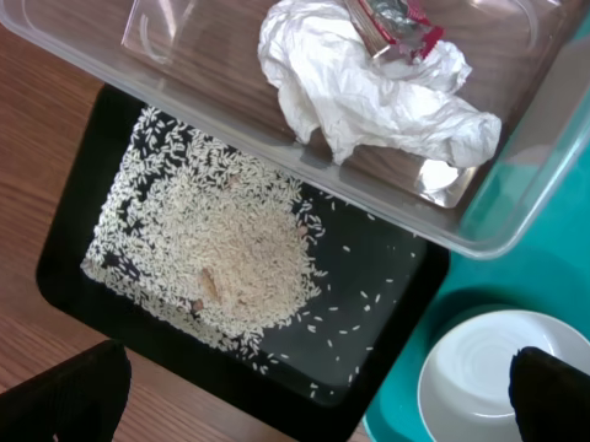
To aim at the white tissue, where should the TCP go, across and up or down? Answer in centimetres.
right: 3.9 centimeters, up: 3.0 centimeters

Where does the white bowl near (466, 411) sit, left or right, with respect to the gripper?
right

how far ahead of the gripper tips is the white tissue along its axis
Answer in centimetres.
17.8 centimeters

The distance from the gripper fingertips to the black tray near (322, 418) is what? Answer in centimetres.
26.2 centimeters

What forward advance puts the fingertips level with the white bowl? Answer in centimetres.
14.3 centimeters

